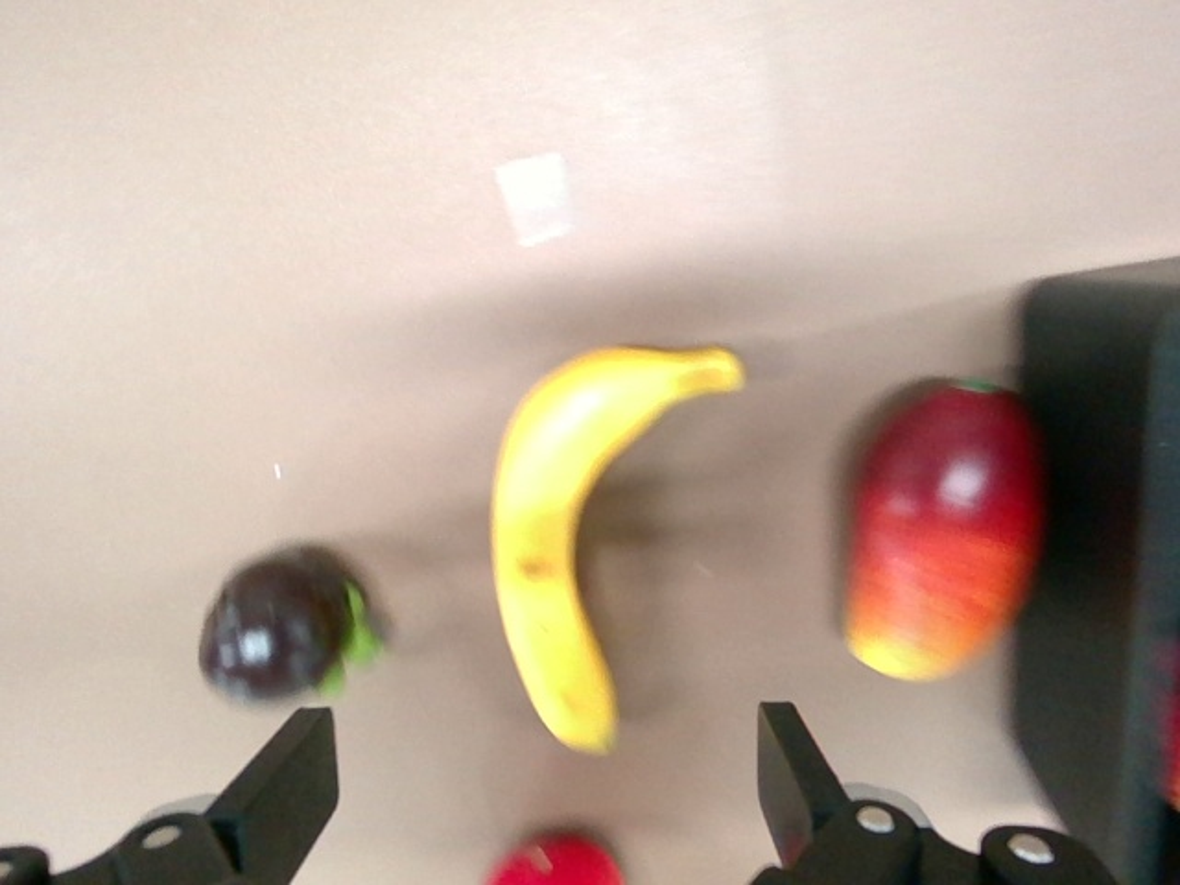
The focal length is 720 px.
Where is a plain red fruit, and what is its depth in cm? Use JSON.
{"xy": [566, 858], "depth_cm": 34.0}
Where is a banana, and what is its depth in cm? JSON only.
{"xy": [587, 410], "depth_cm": 26.1}
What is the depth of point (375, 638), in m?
0.329
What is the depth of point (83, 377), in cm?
30.1
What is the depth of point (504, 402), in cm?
29.5
